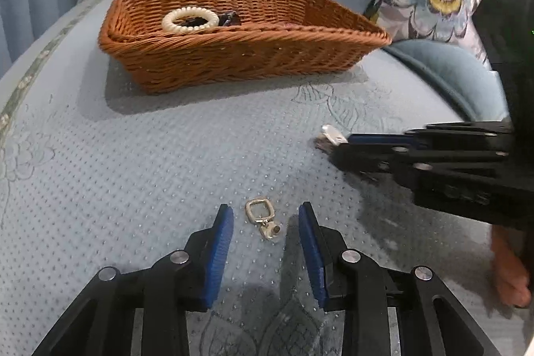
**Question:** Which one is more distant from the lens: the bed @ (x=115, y=158) or the wicker basket @ (x=235, y=63)?
**Answer:** The wicker basket is more distant.

**Question:** Need depth of the small silver pendant @ (x=260, y=222) from the camera. A rough figure will do.
**Answer:** Looks like 13 cm.

**Question:** How far does the bed @ (x=115, y=158) sit from the small silver pendant @ (x=260, y=222)? A rough figure will do.
**Answer:** They're about 10 cm apart.

**Question:** Tell me if the small silver pendant @ (x=260, y=222) would slide into a 3 cm opening without touching the sides. Answer yes or no.
**Answer:** Yes.

